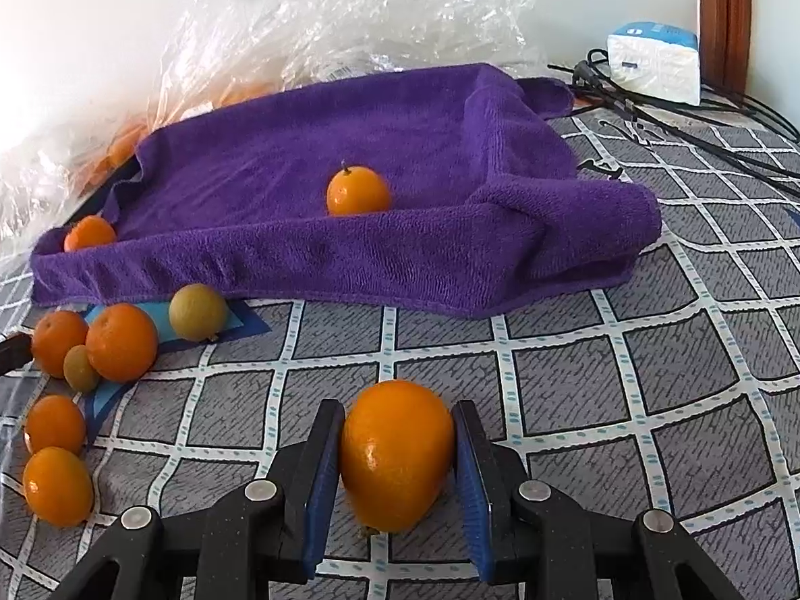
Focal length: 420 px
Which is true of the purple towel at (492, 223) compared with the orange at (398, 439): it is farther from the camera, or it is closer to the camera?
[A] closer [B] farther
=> B
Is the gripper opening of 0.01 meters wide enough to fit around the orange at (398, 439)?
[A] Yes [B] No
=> B
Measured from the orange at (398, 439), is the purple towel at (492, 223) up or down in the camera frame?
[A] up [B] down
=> A
